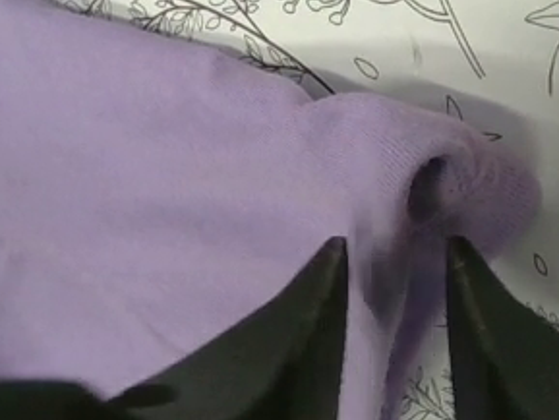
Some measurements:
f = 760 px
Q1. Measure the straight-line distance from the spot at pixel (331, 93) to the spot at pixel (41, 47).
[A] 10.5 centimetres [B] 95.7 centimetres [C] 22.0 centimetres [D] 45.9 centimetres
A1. A

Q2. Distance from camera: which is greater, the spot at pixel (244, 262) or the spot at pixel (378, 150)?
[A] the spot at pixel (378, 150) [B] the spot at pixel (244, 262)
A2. B

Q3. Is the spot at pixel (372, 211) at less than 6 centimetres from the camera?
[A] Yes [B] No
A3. B

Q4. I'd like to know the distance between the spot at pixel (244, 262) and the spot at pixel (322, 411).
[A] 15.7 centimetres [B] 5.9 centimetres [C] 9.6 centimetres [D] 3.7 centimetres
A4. C

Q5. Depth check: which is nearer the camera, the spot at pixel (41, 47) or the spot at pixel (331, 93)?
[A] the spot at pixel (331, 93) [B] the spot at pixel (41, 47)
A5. A

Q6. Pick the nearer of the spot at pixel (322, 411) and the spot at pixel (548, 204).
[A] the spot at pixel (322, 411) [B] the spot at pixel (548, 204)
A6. A

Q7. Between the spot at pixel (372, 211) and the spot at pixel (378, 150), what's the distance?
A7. 1.3 centimetres

